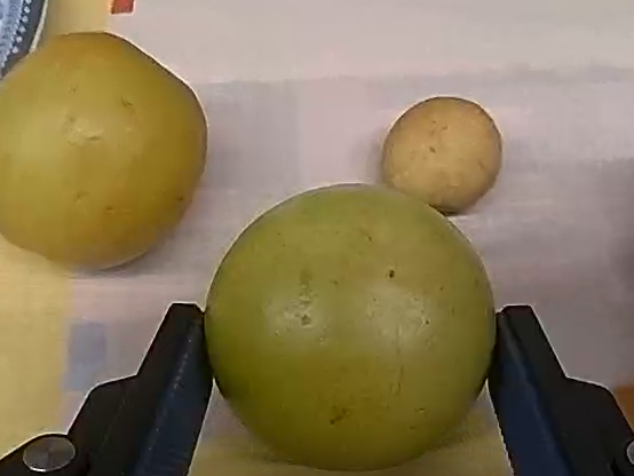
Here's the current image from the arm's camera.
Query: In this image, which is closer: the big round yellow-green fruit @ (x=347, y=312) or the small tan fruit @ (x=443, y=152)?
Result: The big round yellow-green fruit.
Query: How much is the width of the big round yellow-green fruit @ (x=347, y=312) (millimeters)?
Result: ~45 millimetres.
